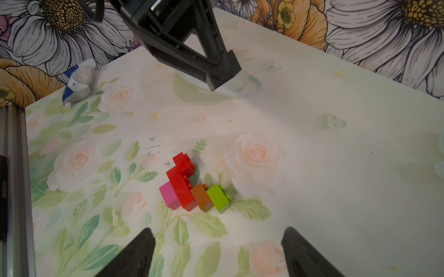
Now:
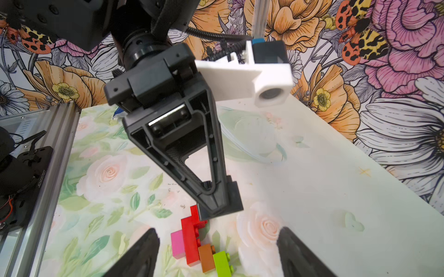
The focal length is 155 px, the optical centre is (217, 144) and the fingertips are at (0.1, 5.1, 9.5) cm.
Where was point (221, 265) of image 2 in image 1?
[216, 197]
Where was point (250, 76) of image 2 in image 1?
out of view
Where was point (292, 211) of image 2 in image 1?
[277, 131]
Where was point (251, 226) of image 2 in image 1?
[239, 158]
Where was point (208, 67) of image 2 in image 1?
out of view
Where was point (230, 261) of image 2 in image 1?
[226, 192]
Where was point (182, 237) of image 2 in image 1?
[172, 187]
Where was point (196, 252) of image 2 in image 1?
[190, 195]
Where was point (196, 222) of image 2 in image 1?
[183, 169]
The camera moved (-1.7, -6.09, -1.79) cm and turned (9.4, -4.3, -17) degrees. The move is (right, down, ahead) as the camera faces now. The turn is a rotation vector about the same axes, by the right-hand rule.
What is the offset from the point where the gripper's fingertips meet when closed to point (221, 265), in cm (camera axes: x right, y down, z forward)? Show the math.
Match in image 1: (216, 197)
Lens distortion: small, but non-square pixels can throw off triangulation
Estimated depth ≈ 22.7 cm
Right of the camera ≈ 0.5 cm
Down from the camera ≈ 16.4 cm
Offset = (right, down, depth) - fingertips = (0.5, 16.4, 22.7) - (0.1, 5.1, 9.5) = (0.4, 11.3, 13.2) cm
Between the fingers? no
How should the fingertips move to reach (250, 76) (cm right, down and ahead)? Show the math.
Match in image 1: out of view, so can't triangulate
Estimated depth ≈ 13.5 cm
Right of the camera ≈ 2.9 cm
Down from the camera ≈ -5.5 cm
Offset = (right, down, depth) - fingertips = (2.9, -5.5, 13.5) - (0.1, 5.1, 9.5) = (2.8, -10.6, 4.0) cm
Between the fingers? no
